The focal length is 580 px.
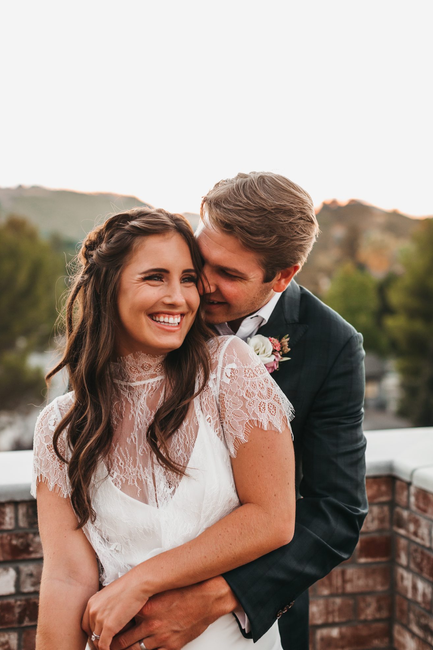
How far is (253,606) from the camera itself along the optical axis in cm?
164

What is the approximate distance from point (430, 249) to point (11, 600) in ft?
88.1

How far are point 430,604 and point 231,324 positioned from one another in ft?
4.65

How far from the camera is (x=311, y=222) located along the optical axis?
2020 mm

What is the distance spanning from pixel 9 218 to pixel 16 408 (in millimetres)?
7276

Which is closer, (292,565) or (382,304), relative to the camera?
(292,565)

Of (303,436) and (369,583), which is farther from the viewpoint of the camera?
(369,583)

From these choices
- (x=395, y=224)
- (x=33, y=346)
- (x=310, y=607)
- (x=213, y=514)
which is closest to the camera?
(x=213, y=514)

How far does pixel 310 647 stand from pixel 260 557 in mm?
1189

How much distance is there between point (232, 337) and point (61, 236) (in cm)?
2256

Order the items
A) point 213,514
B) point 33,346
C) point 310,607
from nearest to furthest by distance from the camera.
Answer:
point 213,514 → point 310,607 → point 33,346

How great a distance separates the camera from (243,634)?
1684 mm

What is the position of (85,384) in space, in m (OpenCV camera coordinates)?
(-0.41, 0.19, 1.80)

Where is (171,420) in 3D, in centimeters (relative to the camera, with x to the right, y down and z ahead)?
(-13, 28, 171)

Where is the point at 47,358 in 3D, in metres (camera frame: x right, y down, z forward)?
(-6.77, 1.34, 23.00)

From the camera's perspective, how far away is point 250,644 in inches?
68.0

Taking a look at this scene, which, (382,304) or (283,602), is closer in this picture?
(283,602)

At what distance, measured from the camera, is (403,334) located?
2561 cm

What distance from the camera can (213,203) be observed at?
1.95 metres

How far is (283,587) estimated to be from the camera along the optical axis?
169cm

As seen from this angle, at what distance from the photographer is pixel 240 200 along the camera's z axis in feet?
6.22

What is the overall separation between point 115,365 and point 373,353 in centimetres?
2764

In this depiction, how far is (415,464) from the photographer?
7.98 feet
